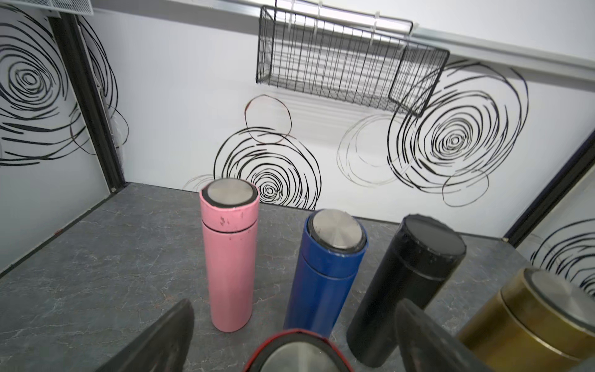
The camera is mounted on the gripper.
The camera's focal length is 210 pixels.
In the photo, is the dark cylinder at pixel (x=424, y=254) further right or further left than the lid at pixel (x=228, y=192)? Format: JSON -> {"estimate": "right"}
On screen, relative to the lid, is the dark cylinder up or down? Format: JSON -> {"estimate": "down"}
